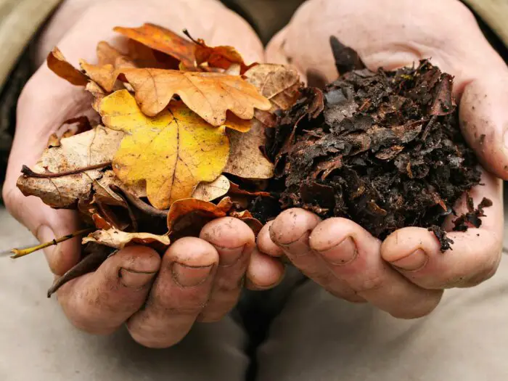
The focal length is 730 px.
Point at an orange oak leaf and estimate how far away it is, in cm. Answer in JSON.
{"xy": [195, 93], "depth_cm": 29.6}
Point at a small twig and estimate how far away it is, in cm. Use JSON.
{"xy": [62, 173], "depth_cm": 28.3}
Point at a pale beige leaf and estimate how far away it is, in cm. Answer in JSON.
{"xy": [70, 161], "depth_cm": 28.6}
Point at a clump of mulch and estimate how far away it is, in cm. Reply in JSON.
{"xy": [376, 150], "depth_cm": 28.2}
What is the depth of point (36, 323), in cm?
35.7
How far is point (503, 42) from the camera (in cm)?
38.8
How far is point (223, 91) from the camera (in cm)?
30.0
